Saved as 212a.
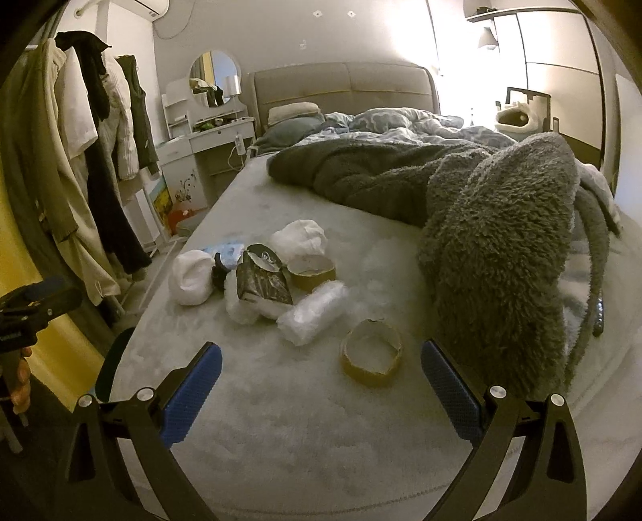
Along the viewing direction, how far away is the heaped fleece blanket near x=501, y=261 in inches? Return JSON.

{"estimate_in": 3.9}

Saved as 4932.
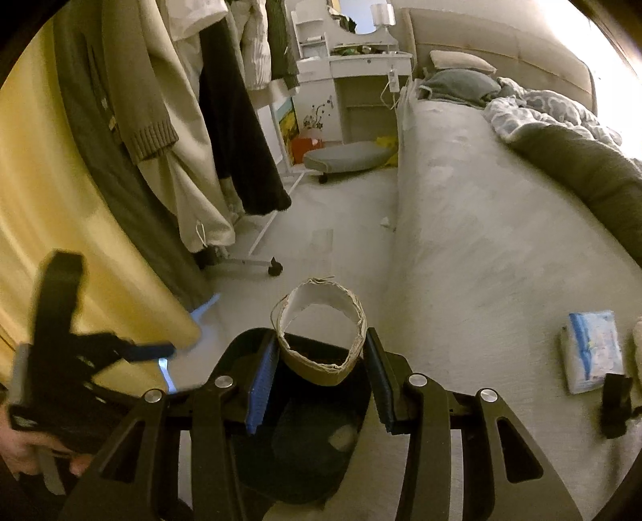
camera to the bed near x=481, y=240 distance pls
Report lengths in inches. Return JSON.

{"estimate_in": 7.8}

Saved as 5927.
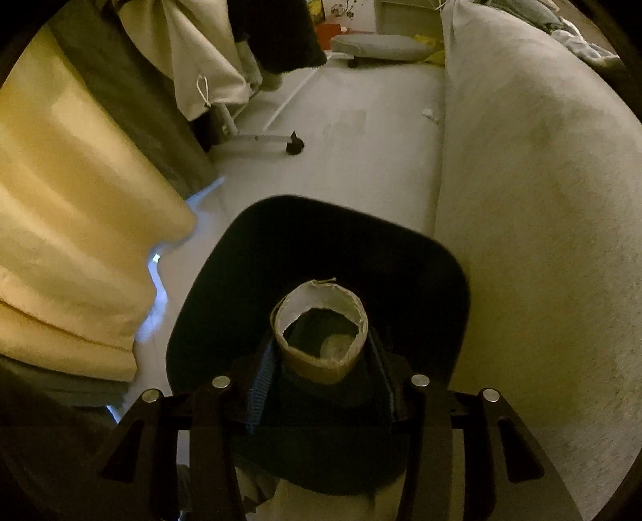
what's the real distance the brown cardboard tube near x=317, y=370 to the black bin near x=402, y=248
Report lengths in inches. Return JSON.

{"estimate_in": 5.2}

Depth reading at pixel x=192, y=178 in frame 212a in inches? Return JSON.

{"estimate_in": 62.5}

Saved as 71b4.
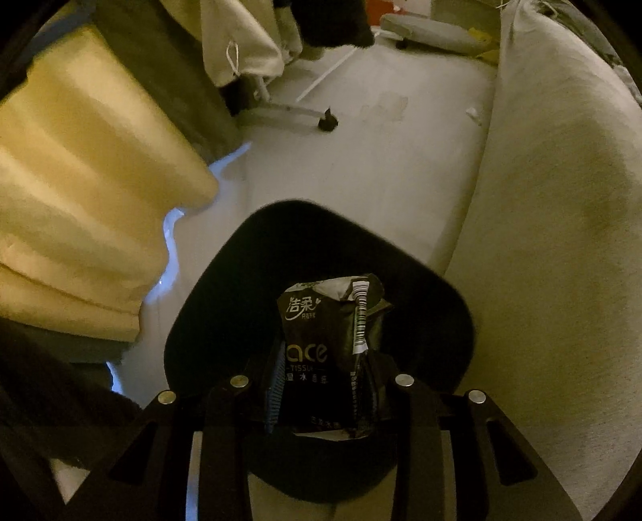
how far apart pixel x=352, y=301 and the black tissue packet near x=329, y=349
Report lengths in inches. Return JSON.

{"estimate_in": 0.8}

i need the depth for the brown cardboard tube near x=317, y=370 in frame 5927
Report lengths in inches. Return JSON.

{"estimate_in": 3.9}

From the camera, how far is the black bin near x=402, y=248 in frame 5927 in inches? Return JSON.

{"estimate_in": 7.7}

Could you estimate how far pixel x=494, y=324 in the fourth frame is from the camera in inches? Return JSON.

{"estimate_in": 5.6}

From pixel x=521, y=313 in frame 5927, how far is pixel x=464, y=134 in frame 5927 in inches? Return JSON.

{"estimate_in": 12.7}

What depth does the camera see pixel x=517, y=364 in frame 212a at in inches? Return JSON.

{"estimate_in": 3.3}

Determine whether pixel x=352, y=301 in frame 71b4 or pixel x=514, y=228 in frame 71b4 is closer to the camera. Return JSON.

{"estimate": "pixel x=352, y=301 in frame 71b4"}

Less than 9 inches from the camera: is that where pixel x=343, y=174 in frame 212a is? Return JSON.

{"estimate": false}

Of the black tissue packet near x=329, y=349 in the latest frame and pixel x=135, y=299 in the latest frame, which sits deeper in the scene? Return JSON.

{"estimate": "pixel x=135, y=299 in the latest frame"}

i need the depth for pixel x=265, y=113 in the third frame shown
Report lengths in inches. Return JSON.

{"estimate_in": 27.4}

